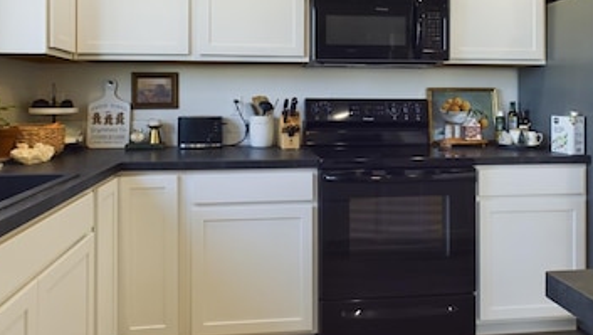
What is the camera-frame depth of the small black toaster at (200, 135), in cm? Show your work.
Opposite edges: (177, 132), (223, 132)
Physical size across the line of sight ≈ 24.3 cm
Apparent size = 223 - 177 = 46 px
Focal length ≈ 500 px
Distance from the camera = focal length × physical size / apparent size = 500 × 24.3 / 46 = 264.1 cm
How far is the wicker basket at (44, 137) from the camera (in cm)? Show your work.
Opposite edges: (17, 135), (65, 138)
Physical size across the line of sight ≈ 21.8 cm
Apparent size = √((65 - 17)² + (138 - 135)²) = 48 px
Distance from the camera = focal length × physical size / apparent size = 500 × 21.8 / 48 = 227.1 cm
